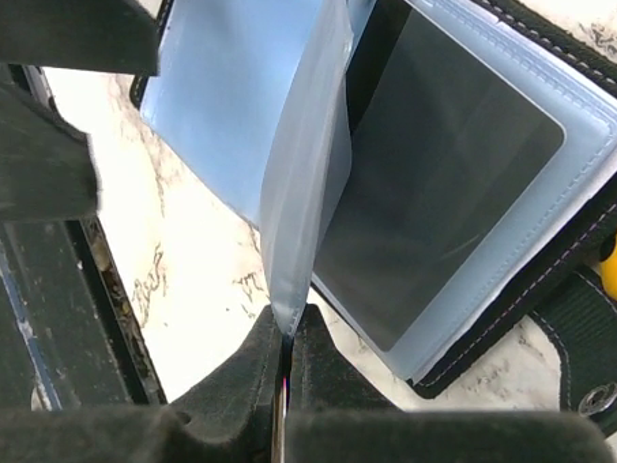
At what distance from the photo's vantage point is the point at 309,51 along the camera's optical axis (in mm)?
139

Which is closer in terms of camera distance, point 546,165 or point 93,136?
point 546,165

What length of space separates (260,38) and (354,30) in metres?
0.03

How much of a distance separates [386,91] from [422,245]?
0.04m

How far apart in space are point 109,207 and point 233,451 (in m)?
0.20

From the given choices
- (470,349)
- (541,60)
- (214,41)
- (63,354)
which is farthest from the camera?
(63,354)

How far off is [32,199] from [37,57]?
0.07 meters

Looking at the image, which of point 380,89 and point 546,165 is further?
point 380,89

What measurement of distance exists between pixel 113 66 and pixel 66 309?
0.16 meters

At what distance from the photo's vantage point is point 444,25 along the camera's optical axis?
11.8 cm

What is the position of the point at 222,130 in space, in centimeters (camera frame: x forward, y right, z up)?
(17.4, -2.8, 3.3)

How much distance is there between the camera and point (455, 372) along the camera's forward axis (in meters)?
0.13

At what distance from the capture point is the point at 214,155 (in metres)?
0.18

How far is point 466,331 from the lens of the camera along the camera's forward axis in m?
0.13

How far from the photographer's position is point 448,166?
124 millimetres

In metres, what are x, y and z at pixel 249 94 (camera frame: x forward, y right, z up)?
(0.163, -0.018, 0.041)

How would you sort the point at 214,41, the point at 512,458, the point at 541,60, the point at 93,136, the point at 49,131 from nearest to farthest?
the point at 512,458 → the point at 49,131 → the point at 541,60 → the point at 214,41 → the point at 93,136

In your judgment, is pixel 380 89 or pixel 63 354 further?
pixel 63 354

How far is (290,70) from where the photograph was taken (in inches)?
5.90

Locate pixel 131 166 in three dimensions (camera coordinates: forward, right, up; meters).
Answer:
(0.221, -0.072, 0.026)

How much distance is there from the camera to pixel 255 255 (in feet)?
0.63

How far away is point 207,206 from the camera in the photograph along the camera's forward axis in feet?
0.66

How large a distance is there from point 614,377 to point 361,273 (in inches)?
2.66
